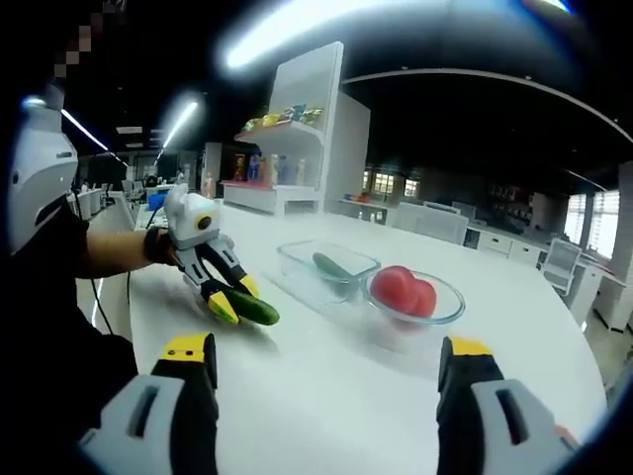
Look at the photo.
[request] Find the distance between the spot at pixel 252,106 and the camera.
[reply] 393.8 cm
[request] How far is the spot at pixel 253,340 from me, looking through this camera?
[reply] 23.7 cm
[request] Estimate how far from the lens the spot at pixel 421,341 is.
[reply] 26.1 cm
